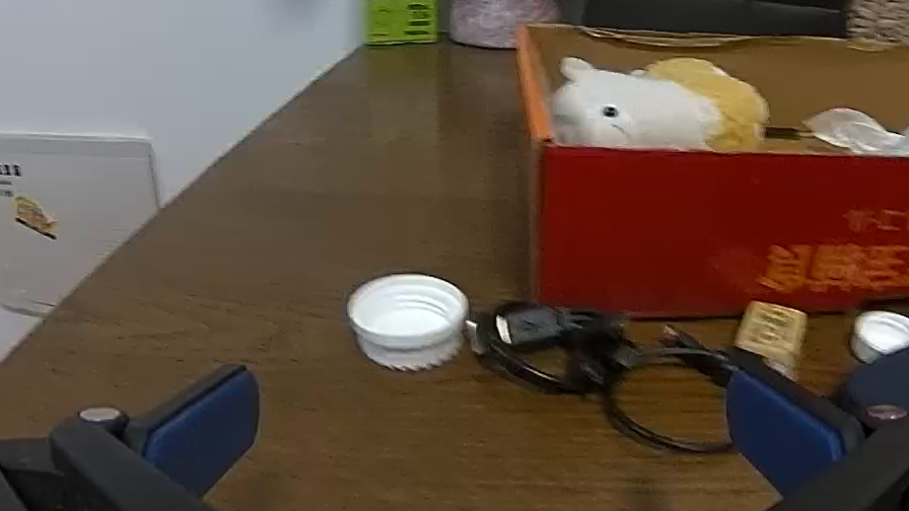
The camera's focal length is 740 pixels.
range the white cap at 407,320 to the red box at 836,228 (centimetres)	16.3
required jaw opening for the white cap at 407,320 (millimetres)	42
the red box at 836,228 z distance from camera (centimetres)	25.7
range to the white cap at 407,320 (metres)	0.255
